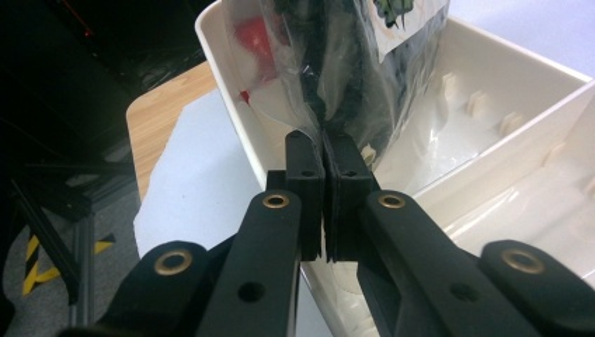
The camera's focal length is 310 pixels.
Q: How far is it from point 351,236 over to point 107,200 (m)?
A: 1.417 m
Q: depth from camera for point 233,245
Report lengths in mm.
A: 63 mm
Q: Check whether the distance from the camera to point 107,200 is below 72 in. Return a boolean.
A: True
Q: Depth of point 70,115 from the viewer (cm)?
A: 123.7 cm
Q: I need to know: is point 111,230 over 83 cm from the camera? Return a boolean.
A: True
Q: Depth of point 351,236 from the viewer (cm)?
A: 8.9 cm
